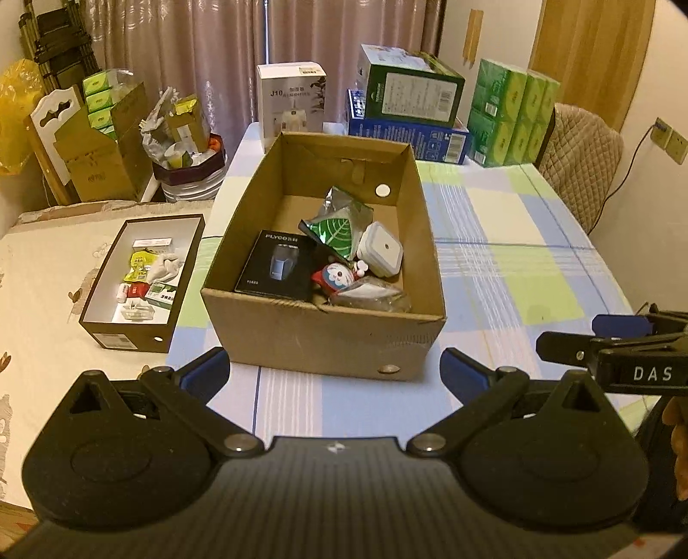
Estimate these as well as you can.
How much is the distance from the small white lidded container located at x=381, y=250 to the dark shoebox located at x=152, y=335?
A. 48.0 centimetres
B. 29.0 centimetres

A

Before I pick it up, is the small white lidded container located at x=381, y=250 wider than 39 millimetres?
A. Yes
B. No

A

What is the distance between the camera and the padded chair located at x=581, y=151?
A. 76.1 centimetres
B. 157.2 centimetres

A

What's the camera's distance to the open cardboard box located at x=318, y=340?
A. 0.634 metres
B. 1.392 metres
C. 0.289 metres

C

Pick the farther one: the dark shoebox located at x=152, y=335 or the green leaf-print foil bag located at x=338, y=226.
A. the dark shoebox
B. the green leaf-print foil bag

A

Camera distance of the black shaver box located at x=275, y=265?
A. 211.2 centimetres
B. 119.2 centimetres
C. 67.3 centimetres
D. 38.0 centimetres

D

